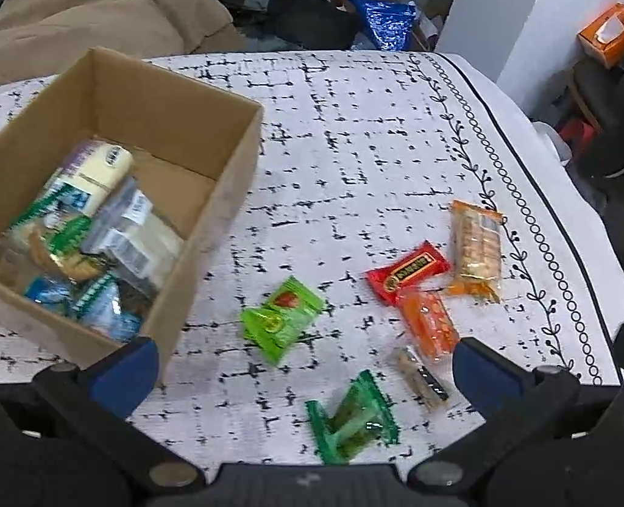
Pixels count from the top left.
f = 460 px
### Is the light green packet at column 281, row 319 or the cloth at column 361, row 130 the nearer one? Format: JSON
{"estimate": "light green packet"}

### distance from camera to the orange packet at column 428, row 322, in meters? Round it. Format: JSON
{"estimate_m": 0.31}

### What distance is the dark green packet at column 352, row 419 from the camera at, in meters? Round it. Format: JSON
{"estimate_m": 0.27}

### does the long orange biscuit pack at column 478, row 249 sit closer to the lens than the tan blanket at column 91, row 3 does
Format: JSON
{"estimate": true}

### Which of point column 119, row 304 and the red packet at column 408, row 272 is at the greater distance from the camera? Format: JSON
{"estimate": "red packet at column 408, row 272"}

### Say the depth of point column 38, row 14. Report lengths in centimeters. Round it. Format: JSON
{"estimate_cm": 61}

